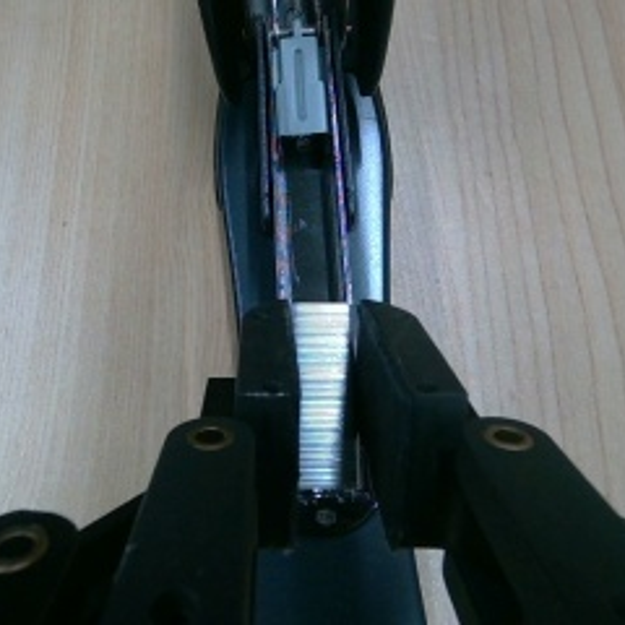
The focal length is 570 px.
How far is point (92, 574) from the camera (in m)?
0.061
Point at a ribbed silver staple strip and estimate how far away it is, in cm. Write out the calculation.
Pixel: (319, 319)
Endpoints: (320, 303), (320, 488)
Apparent span = 488 - 303 = 185 px
Physical span ≈ 3.3 cm
Depth = focal length * physical span / apparent span = 570 * 3.3 / 185 = 10.2 cm
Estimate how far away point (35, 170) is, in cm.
18.9
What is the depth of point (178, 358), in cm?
16.7
